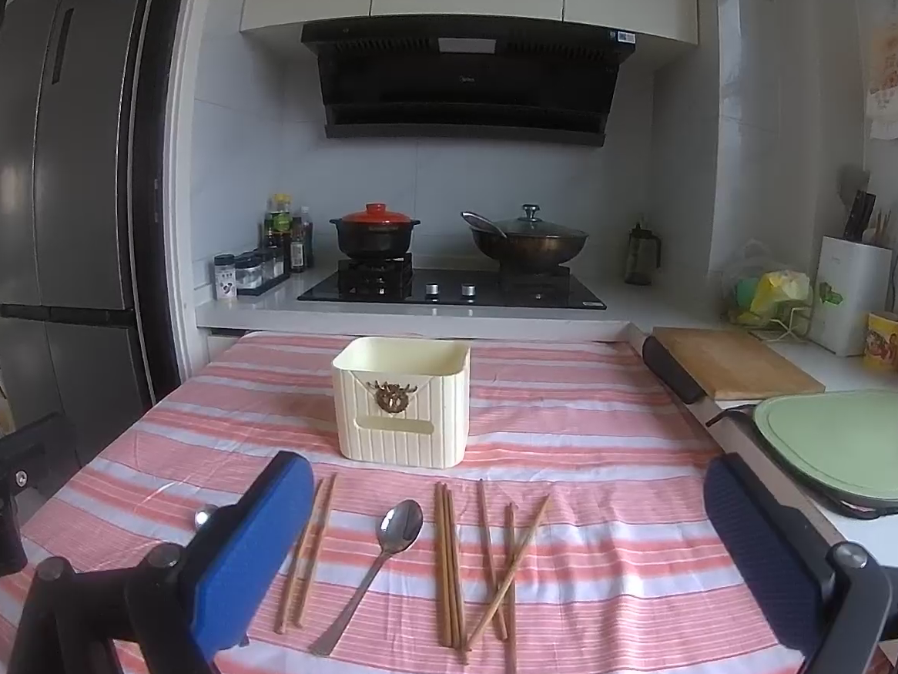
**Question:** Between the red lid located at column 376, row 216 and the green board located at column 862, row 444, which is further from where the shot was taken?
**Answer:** red lid

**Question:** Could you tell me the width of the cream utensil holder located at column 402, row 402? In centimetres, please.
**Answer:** 15.7

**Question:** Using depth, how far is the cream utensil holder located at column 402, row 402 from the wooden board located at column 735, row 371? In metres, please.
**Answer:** 0.507

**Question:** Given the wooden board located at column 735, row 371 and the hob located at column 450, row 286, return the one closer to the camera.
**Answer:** wooden board

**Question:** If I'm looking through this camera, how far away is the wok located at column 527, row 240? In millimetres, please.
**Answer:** 1135

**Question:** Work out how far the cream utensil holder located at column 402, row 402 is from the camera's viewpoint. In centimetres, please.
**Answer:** 52.0

